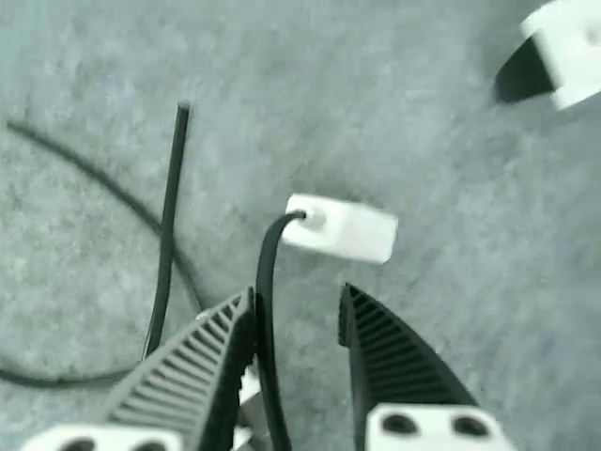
Q: Distance from camera to the surface at (111, 295): does it exceed 100 mm?
[A] Yes
[B] No
A: A
Q: Distance of the surface at (465, 194) relative to the surface at (117, 218)?
[A] 266 mm
[B] 156 mm
A: B
Q: What's the length of the vector from the surface at (565, 185) to the surface at (111, 295)?
[A] 146 mm
[B] 210 mm
A: B
Q: The surface at (325, 97) from the surface at (177, 127), distance?
[A] 69 mm
[B] 47 mm
[C] 103 mm
A: A
Q: Depth of the surface at (325, 97) from the viewer?
[A] 445 mm
[B] 199 mm
[C] 297 mm
A: B
